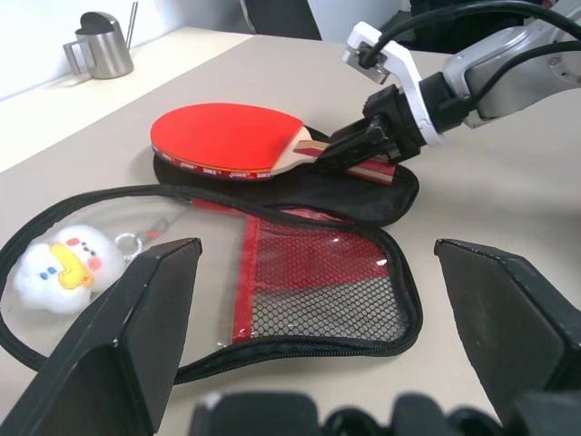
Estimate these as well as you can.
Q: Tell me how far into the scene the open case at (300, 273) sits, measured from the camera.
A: 26.6 cm
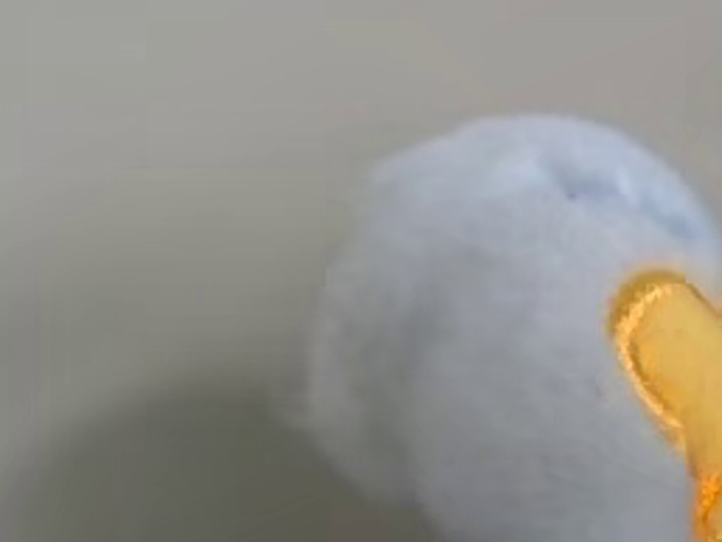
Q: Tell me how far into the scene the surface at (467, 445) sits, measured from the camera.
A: 6.8 cm
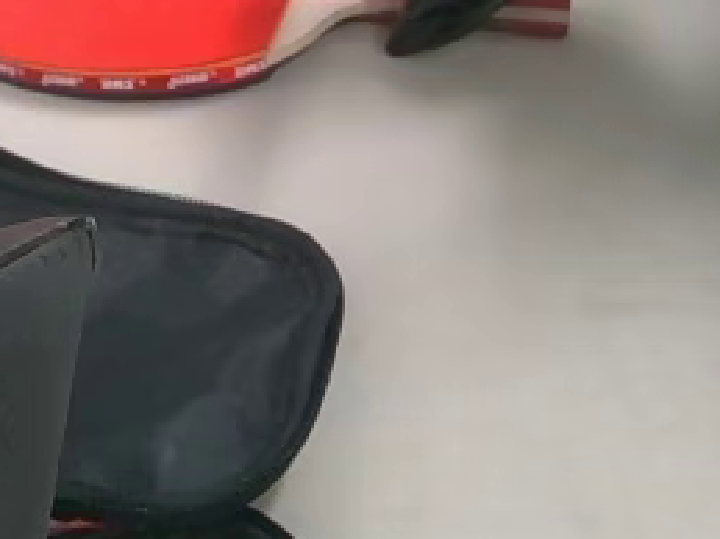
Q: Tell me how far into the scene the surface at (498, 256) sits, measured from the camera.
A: 32.6 cm
